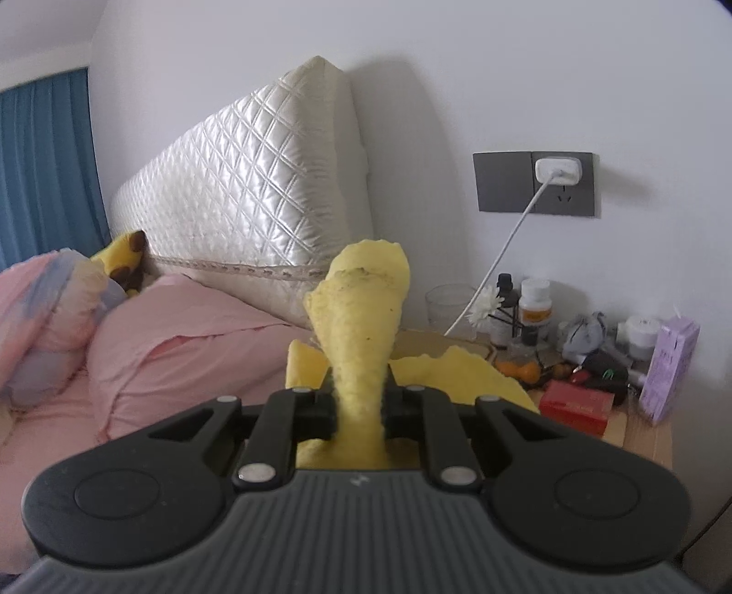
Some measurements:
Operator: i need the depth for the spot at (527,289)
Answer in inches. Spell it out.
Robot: Seventeen inches.
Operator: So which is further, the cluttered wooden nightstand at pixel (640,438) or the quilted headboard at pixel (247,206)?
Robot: The quilted headboard.
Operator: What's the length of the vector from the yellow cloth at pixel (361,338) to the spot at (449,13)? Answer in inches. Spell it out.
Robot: Nineteen inches.
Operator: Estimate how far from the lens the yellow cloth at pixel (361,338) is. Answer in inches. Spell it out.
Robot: Five inches.
